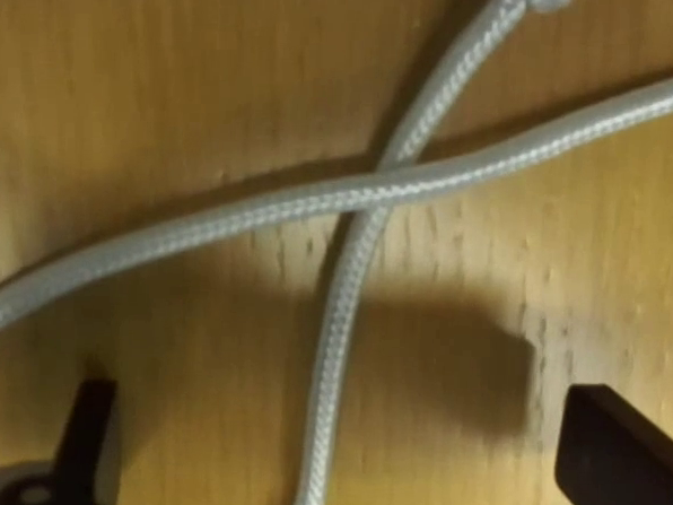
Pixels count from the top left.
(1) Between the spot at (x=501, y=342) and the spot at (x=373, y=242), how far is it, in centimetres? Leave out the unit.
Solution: 3.6
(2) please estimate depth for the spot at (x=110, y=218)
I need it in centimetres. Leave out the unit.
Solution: 14.5
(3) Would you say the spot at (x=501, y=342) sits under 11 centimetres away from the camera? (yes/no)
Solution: No
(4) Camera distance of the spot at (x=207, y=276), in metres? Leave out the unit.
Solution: 0.152
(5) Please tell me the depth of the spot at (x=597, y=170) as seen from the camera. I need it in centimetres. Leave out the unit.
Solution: 17.0
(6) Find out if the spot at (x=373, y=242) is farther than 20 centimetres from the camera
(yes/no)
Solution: No
